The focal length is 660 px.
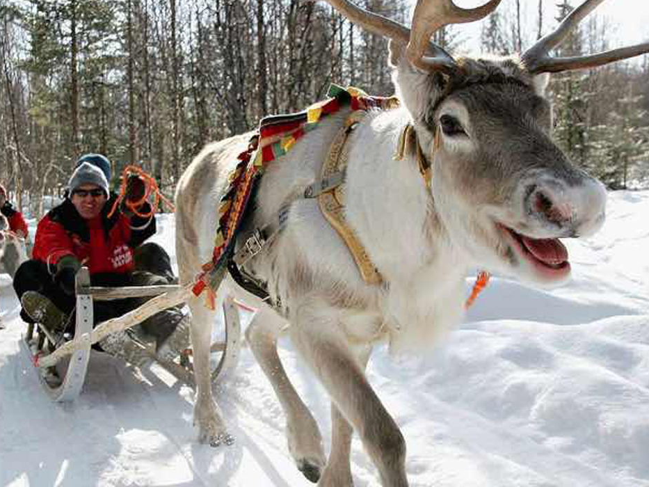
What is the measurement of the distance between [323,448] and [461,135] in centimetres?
194

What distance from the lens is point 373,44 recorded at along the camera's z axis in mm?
23742

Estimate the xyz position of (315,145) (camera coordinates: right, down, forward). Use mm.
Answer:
(-42, -449, 3014)

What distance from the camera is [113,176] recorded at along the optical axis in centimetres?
2710

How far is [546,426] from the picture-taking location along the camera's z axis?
134 inches

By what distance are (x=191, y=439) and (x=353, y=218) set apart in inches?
77.3

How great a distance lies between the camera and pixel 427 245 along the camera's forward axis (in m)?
2.40

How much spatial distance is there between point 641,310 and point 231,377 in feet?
11.6

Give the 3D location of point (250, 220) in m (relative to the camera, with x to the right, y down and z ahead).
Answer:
(-0.36, -0.11, 3.22)

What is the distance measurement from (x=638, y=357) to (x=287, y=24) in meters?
8.13

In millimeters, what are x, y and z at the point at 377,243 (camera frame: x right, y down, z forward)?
(200, 1, 2492)

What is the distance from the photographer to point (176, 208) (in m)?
4.43

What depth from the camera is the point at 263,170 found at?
10.6ft

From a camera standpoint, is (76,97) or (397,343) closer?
(397,343)

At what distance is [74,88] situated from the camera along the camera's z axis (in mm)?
21754

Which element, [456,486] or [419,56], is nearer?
[419,56]

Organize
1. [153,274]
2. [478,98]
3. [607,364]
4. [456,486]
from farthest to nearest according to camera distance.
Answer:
[153,274]
[607,364]
[456,486]
[478,98]

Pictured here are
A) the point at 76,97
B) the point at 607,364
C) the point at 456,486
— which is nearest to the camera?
the point at 456,486

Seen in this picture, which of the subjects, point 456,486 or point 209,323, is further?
point 209,323

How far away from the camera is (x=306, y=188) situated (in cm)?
277

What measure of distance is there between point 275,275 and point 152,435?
153 centimetres

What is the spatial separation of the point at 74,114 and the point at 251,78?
9887mm

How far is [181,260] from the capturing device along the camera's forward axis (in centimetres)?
447
